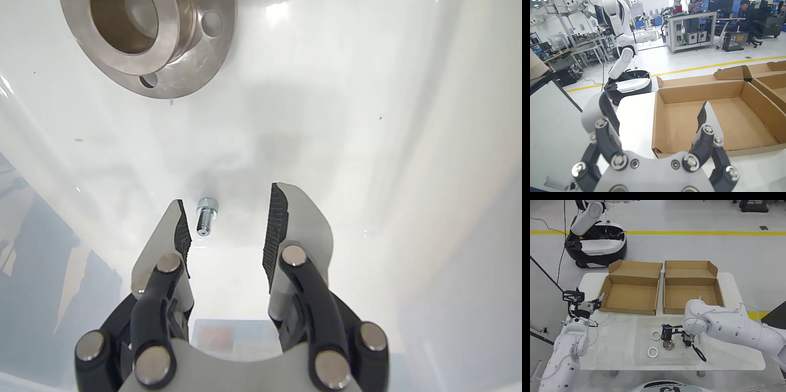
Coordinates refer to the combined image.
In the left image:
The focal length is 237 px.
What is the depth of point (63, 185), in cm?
13.8
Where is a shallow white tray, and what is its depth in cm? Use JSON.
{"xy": [435, 150], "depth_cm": 10.9}
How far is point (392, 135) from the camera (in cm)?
10.5
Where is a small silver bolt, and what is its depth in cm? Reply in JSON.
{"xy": [203, 217], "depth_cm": 13.6}
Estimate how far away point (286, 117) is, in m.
0.102
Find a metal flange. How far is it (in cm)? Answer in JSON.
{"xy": [147, 22], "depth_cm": 7.7}
